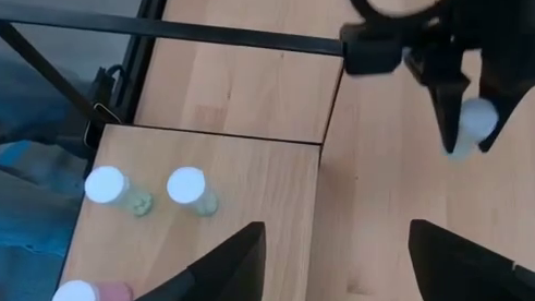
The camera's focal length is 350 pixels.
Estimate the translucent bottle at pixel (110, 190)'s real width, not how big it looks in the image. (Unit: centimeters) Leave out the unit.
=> 2.1
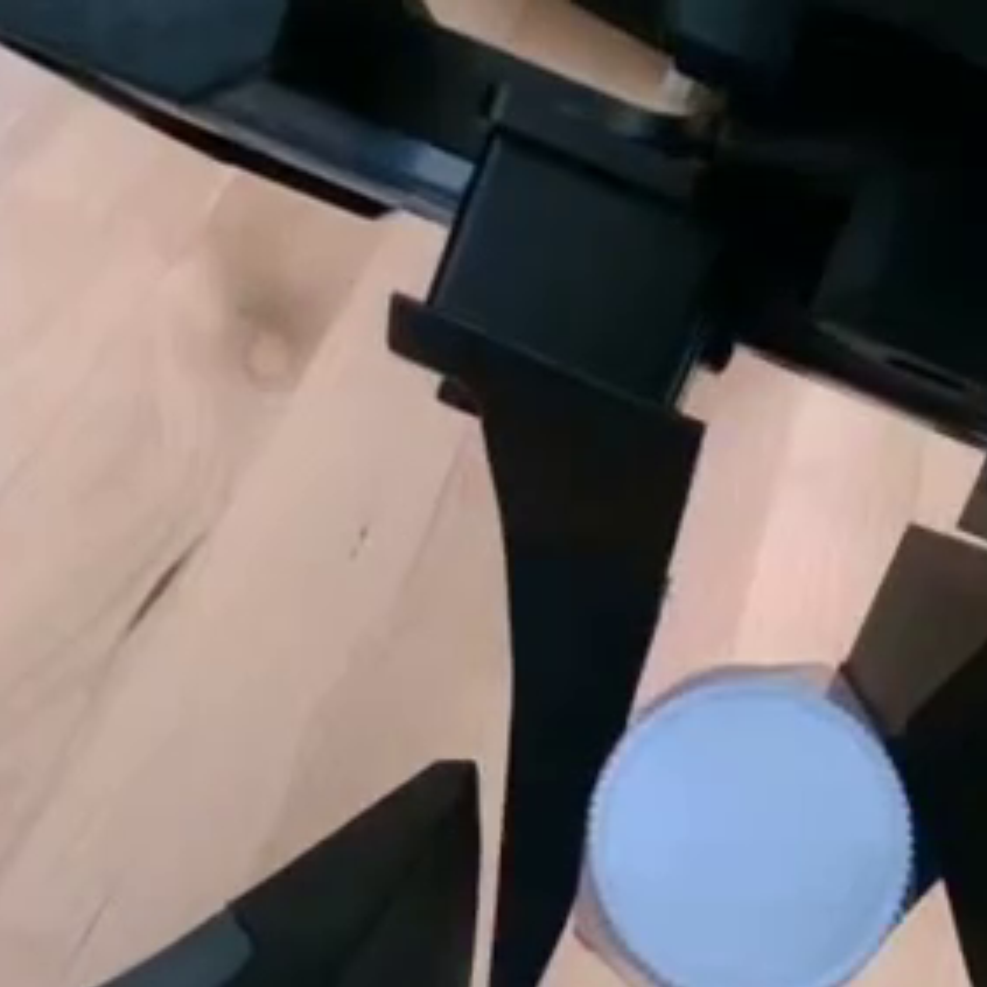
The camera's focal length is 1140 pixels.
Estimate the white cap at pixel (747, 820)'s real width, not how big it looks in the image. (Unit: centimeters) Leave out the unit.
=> 2.8
